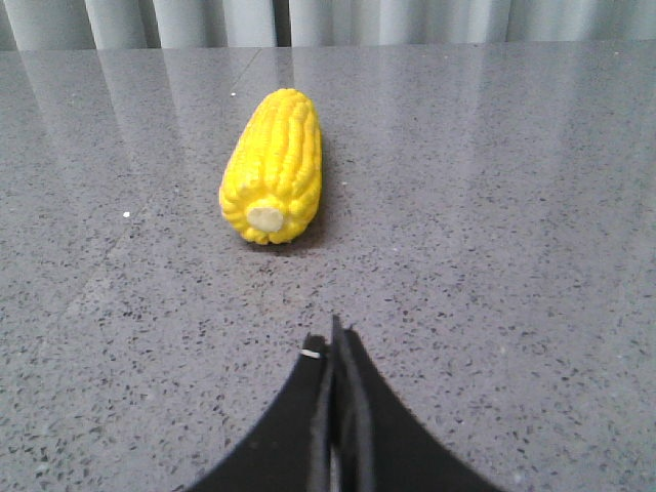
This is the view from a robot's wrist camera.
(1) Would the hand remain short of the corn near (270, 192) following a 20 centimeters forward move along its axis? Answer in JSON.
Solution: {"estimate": false}
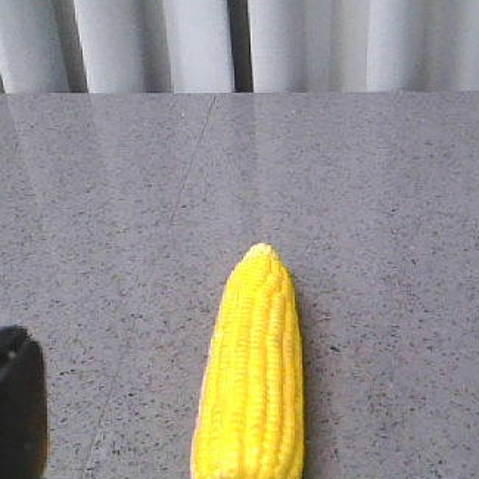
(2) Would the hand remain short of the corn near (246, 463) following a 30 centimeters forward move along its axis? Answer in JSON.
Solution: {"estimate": false}
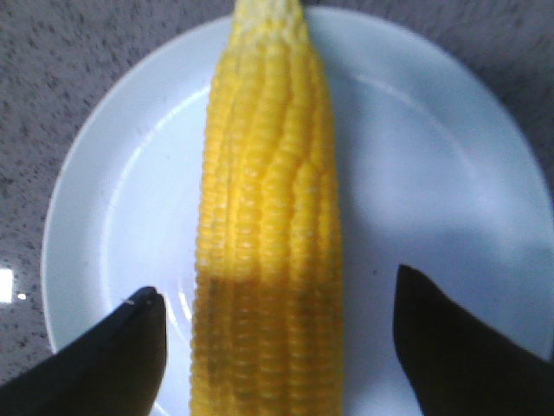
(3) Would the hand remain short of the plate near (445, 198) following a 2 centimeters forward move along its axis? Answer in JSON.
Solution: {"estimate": true}
